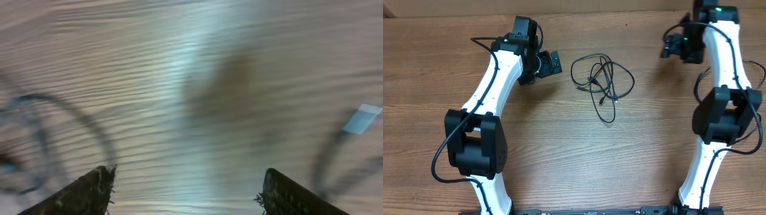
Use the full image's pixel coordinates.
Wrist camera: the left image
Check the distance from my fingertips to the small pale blue tag at (362, 118). 17 cm
